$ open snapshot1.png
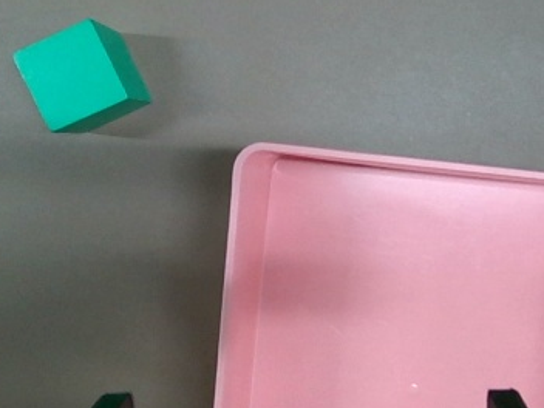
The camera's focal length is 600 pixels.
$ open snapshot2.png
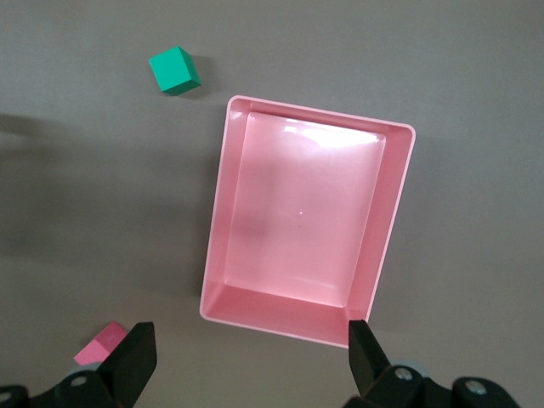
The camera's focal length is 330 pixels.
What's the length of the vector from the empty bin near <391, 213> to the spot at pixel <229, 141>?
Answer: About 24 cm.
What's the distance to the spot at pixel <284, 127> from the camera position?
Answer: About 51 cm.
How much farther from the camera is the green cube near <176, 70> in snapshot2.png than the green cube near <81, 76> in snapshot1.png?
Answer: 12 cm.
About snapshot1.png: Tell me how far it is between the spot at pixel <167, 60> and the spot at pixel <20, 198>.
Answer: About 13 cm.
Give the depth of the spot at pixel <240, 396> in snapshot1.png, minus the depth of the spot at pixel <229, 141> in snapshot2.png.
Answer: -8 cm.
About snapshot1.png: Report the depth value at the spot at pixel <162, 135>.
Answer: About 40 cm.
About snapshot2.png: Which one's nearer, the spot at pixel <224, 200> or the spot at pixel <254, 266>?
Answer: The spot at pixel <224, 200>.
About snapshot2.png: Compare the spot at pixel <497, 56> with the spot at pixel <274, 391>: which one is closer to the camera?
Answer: The spot at pixel <497, 56>.
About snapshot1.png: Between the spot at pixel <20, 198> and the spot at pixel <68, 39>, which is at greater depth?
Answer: The spot at pixel <20, 198>.
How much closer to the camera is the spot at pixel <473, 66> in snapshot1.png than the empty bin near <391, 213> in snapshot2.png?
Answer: 6 cm.
